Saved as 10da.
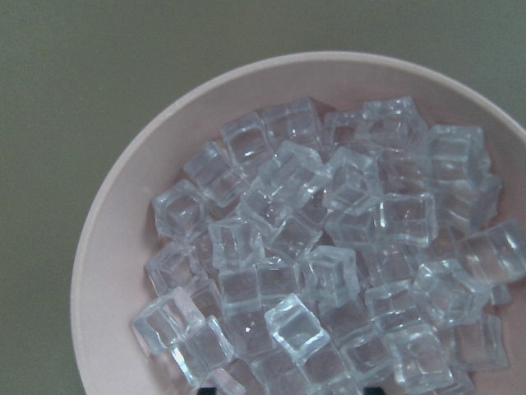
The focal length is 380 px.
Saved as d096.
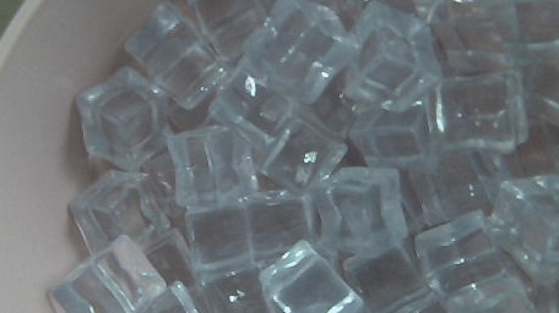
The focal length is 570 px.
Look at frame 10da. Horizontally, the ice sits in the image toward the left.
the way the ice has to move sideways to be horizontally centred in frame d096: right.
